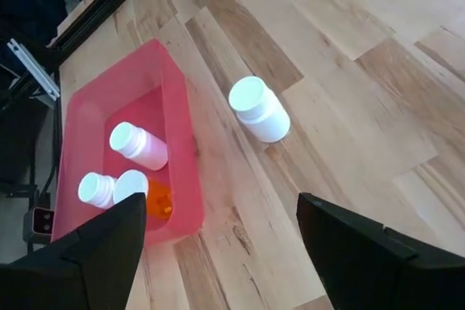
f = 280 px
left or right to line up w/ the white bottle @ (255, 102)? right
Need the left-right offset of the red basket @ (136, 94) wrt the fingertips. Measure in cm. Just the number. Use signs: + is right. -11.2
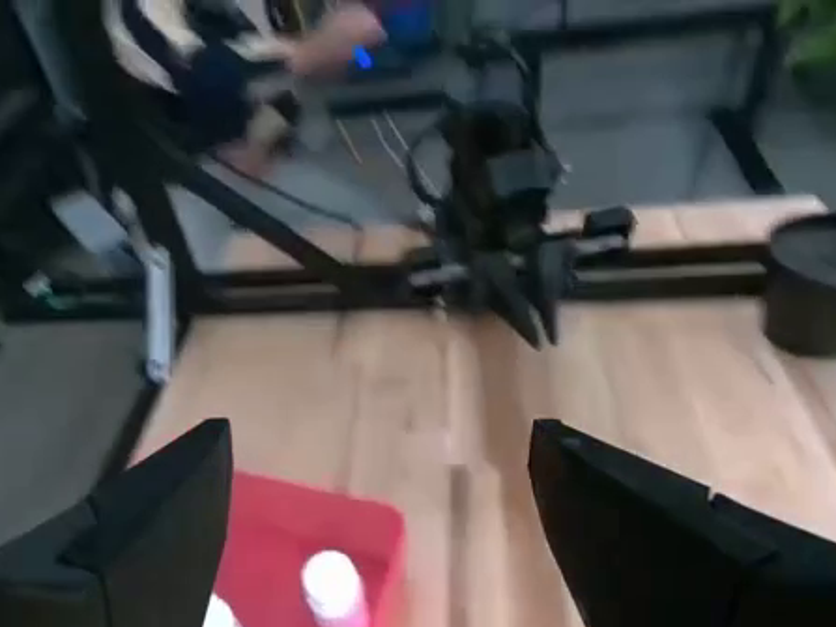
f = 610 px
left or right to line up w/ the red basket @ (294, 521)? left
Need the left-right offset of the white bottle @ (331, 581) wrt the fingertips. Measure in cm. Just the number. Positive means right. -1.1
